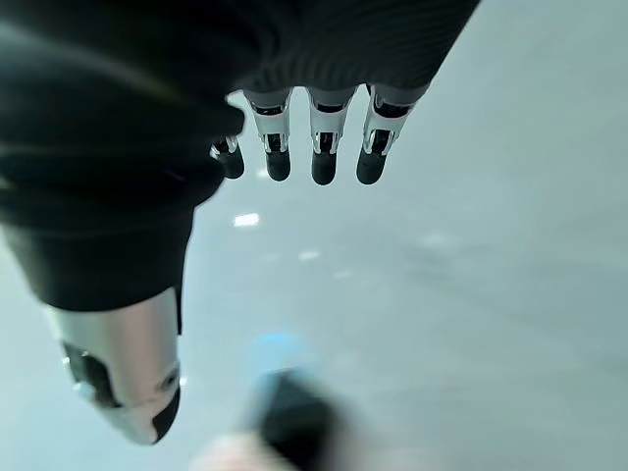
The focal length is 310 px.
Depth to the point at (151, 251), please.
roughly 6.1cm
Depth to the point at (134, 316), please.
roughly 6.5cm
Depth to the point at (388, 19), please.
roughly 6.5cm
Depth to the point at (294, 136), please.
roughly 37.5cm
